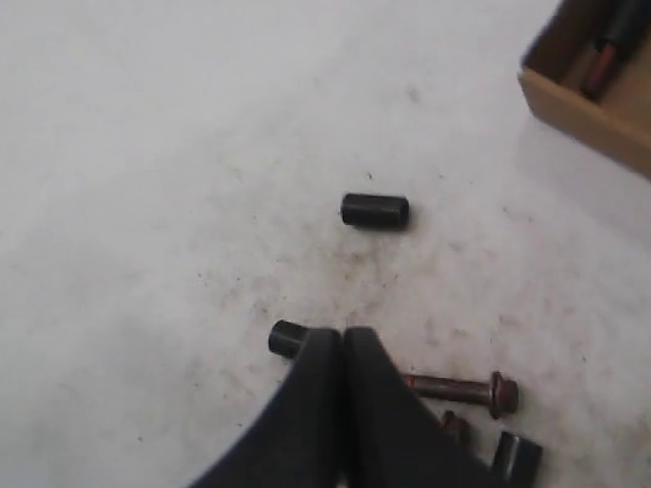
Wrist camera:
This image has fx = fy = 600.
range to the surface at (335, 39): 14.2in
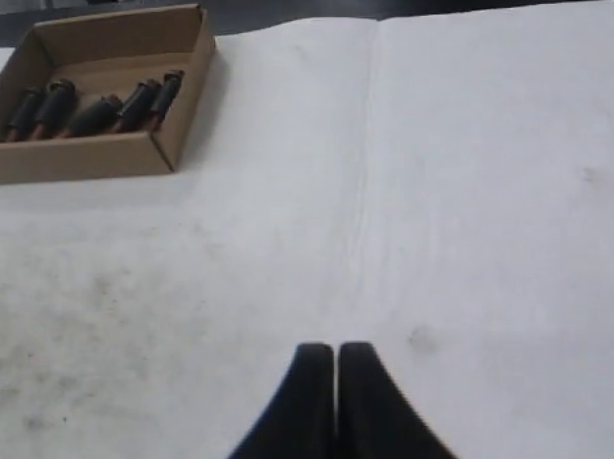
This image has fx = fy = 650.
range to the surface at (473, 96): 17.6in
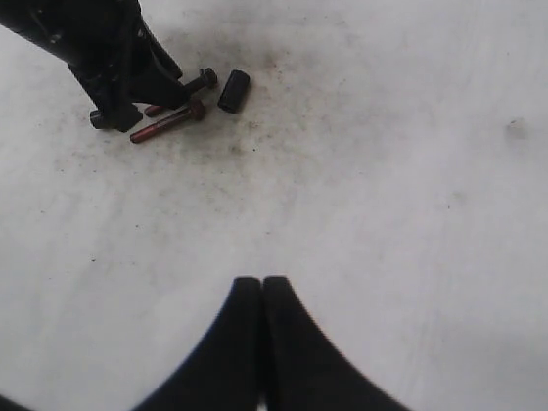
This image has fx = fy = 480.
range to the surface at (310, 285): 14.1in
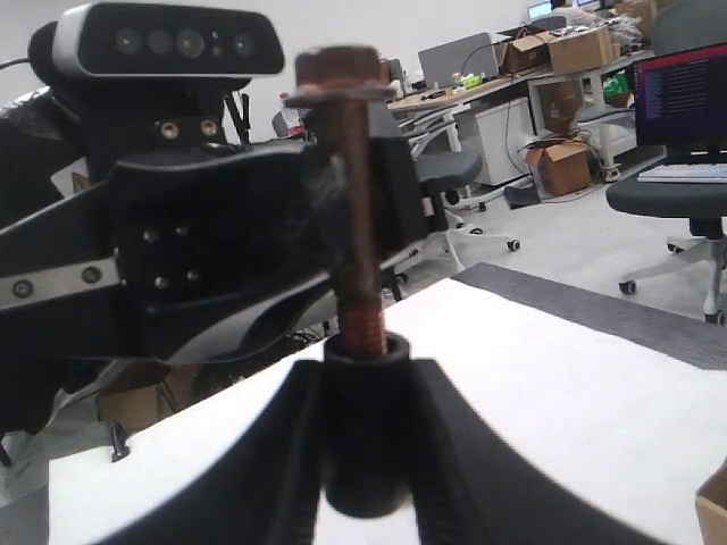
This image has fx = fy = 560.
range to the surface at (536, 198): 140.2in
